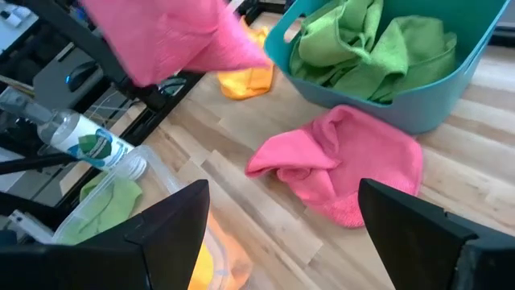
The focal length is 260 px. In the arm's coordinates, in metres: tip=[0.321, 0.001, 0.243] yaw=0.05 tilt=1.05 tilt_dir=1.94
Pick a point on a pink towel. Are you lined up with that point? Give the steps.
Pink towel: at (348, 148)
Going straight down, the gripper lands at: (379, 276)
Offset right in the image ≈ -0.003 m
Offset up in the image ≈ 0.168 m
Image right, in the arm's axes = (cos(yaw), sin(yaw)) = (cos(0.05), sin(0.05)) = (0.999, 0.050)
Image up, in the arm's axes = (-sin(yaw), cos(yaw)) = (-0.050, 0.999)
Move = offset right × image right + offset up × image up = -0.003 × (0.999, 0.050) + 0.168 × (-0.050, 0.999) = (-0.011, 0.168) m
New position = tip + move = (0.321, 0.001) + (-0.011, 0.168) = (0.310, 0.169) m
Distance to move = √((-0.011)² + 0.168²) = 0.168 m
Lined up (within 0.02 m)? 0.168 ≥ 0.02, so no
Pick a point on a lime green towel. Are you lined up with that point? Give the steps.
Lime green towel: at (100, 209)
Going straight down, the gripper lands at: (379, 276)
Offset right in the image ≈ -0.338 m
Offset up in the image ≈ 0.091 m
Image right, in the arm's axes = (cos(yaw), sin(yaw)) = (cos(0.05), sin(0.05)) = (0.999, 0.050)
Image up, in the arm's axes = (-sin(yaw), cos(yaw)) = (-0.050, 0.999)
Move = offset right × image right + offset up × image up = -0.338 × (0.999, 0.050) + 0.091 × (-0.050, 0.999) = (-0.342, 0.074) m
New position = tip + move = (0.321, 0.001) + (-0.342, 0.074) = (-0.021, 0.075) m
Distance to move = √((-0.342)² + 0.074²) = 0.350 m
Lined up (within 0.02 m)? 0.350 ≥ 0.02, so no
